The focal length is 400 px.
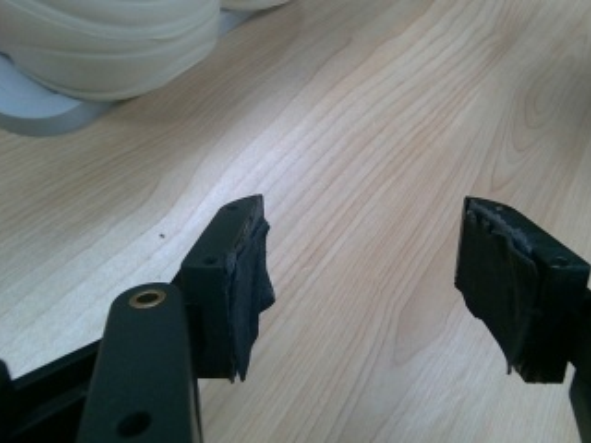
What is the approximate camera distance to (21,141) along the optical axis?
0.547 ft

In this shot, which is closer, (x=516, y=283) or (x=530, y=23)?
(x=516, y=283)

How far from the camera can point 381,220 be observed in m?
0.202

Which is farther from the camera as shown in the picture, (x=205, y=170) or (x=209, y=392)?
(x=205, y=170)

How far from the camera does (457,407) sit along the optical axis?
17.4 centimetres

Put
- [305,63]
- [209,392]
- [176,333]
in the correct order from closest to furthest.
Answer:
[176,333], [209,392], [305,63]

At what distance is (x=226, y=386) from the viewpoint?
0.496 ft

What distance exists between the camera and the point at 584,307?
66 millimetres

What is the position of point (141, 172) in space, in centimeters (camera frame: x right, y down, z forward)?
(-6.5, -2.1, 17.6)

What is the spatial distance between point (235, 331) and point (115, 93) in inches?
4.93

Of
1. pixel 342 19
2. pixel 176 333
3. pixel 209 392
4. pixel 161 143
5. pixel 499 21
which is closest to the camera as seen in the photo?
pixel 176 333

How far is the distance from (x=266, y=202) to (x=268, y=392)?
0.268 feet

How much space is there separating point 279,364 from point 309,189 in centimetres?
8.3

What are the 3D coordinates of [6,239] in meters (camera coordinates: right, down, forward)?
(-0.104, 0.006, 0.151)

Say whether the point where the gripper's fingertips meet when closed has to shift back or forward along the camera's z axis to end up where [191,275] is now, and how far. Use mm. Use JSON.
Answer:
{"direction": "back", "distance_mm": 37}

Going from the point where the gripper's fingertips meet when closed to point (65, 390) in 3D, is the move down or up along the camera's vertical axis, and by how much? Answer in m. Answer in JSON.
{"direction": "down", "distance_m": 0.025}

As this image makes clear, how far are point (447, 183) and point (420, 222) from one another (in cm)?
3.6

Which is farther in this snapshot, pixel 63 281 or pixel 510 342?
pixel 63 281

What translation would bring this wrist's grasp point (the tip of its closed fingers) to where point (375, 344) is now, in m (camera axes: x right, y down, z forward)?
(0.018, 0.052, 0.064)

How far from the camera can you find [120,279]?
15.6 cm

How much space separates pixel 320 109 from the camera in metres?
0.220

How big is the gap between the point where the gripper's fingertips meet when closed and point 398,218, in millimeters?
102

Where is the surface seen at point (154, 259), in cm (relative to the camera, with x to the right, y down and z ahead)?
(-5.6, 1.5, 16.3)

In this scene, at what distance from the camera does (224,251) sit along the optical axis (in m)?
0.077

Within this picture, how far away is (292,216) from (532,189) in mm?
166

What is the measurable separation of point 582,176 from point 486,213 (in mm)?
245

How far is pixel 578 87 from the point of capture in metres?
0.317
